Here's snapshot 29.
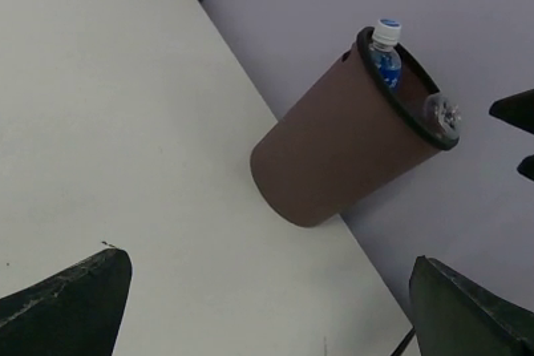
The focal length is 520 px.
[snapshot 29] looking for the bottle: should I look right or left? right
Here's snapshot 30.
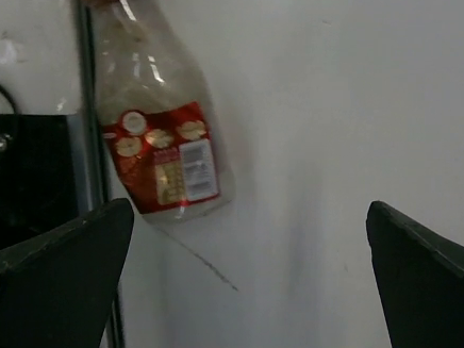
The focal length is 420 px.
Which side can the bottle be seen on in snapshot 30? left
